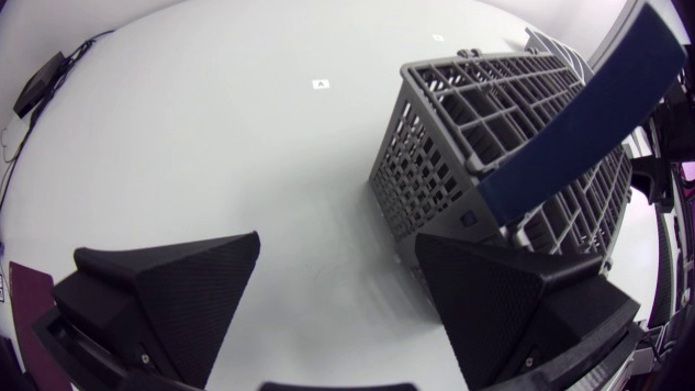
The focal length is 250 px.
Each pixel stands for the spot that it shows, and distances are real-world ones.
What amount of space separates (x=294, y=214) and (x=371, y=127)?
0.366 ft

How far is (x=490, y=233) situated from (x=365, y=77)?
23.3cm

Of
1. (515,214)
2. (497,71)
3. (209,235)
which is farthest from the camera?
(209,235)

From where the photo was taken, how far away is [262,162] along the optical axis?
0.683ft

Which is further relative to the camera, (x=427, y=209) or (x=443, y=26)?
(x=443, y=26)

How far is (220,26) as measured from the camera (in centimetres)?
28.7

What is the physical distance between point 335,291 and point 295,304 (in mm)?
31

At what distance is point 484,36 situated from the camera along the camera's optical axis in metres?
0.361

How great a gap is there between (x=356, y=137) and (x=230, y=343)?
208mm

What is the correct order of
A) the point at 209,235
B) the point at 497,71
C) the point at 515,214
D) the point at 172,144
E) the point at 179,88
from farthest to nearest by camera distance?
the point at 179,88 > the point at 172,144 > the point at 209,235 > the point at 497,71 > the point at 515,214

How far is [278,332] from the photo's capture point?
0.159 meters

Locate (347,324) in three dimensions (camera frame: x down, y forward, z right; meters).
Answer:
(0.096, 0.167, 0.001)

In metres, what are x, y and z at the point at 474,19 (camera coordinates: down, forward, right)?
(-0.379, 0.393, 0.288)

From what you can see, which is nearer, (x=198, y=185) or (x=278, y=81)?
(x=198, y=185)

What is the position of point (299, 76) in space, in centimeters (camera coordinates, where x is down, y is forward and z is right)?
(-13.3, 25.2, -5.4)

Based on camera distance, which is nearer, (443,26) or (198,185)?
(198,185)

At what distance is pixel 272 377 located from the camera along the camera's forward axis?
14.4 cm

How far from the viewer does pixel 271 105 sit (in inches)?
9.15

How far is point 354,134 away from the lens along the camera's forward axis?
0.229 meters

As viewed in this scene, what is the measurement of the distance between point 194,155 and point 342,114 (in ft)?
0.494

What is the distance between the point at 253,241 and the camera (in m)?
0.099

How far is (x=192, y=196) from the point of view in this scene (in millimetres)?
188

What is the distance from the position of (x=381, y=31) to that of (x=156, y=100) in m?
0.327
